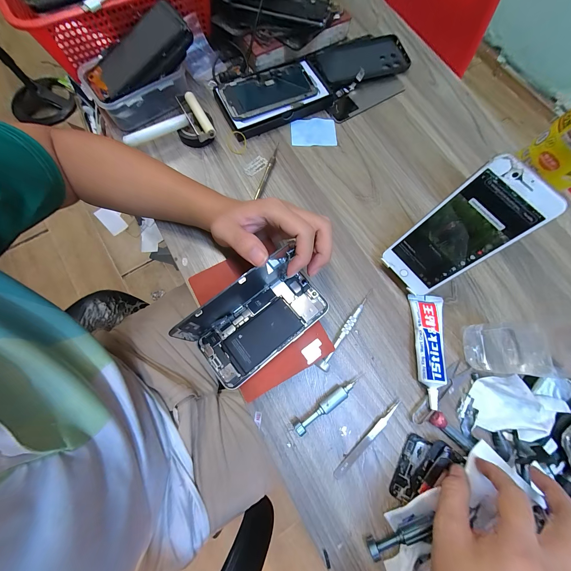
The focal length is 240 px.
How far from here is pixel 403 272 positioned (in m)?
0.317

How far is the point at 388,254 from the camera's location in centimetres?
31.9

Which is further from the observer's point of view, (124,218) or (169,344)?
(124,218)

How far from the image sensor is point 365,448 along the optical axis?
0.287m

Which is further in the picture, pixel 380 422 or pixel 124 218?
pixel 124 218

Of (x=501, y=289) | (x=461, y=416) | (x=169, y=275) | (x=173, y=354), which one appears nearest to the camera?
(x=461, y=416)

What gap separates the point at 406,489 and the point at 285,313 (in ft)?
0.796

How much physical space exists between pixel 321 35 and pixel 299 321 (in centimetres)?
48.2

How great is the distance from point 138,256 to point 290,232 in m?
1.110

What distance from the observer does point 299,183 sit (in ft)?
1.244

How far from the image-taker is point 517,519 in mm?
200

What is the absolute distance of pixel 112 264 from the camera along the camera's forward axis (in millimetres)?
1093

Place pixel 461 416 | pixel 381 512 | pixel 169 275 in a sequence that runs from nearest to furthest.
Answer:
pixel 381 512 → pixel 461 416 → pixel 169 275

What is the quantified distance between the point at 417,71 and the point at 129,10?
1.547 ft

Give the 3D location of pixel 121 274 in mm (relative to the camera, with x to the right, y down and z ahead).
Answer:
(-737, -51, 1089)

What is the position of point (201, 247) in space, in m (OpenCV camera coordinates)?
(-0.121, -0.054, 0.349)

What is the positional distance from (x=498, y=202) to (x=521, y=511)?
27.2 cm

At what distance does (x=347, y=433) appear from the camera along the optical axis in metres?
0.292

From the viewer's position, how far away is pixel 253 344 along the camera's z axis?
0.888 feet

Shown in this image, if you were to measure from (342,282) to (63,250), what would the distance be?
131.0 cm

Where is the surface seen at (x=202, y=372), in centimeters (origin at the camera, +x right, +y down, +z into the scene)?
(-16.1, 17.0, 47.2)

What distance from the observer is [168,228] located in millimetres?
354

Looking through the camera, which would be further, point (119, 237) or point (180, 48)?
point (119, 237)
